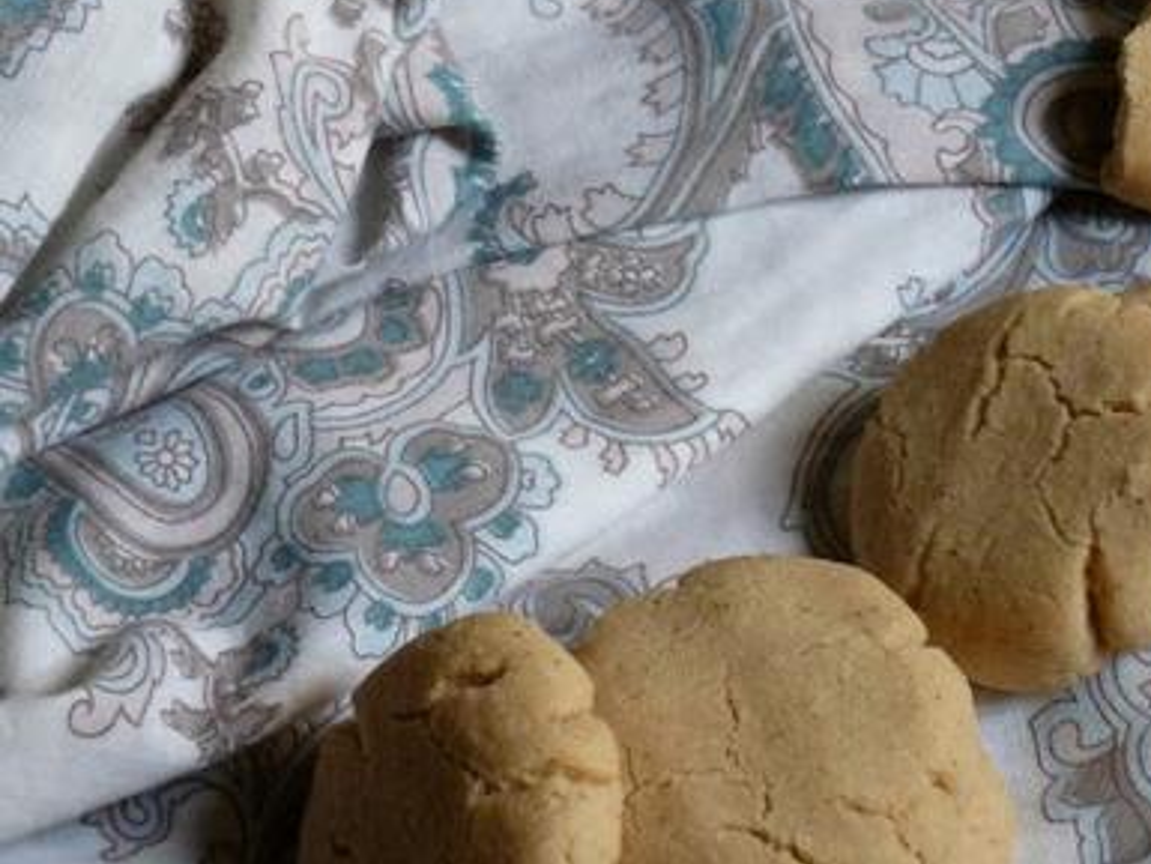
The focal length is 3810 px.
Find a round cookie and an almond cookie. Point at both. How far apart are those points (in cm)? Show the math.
Round cookie: pixel (1047, 485), depth ≈ 56.4 cm
Almond cookie: pixel (793, 733), depth ≈ 54.3 cm
Gap in the image plane ≈ 5.0 cm
Depth gap = 56.4 - 54.3 = 2.1 cm
Total distance = √(gap in the image plane² + depth gap²) = √(5.0² + 2.1²) = 5.4 cm
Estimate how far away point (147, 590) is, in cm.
58.6
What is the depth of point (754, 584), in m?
0.561
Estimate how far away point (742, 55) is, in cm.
62.9
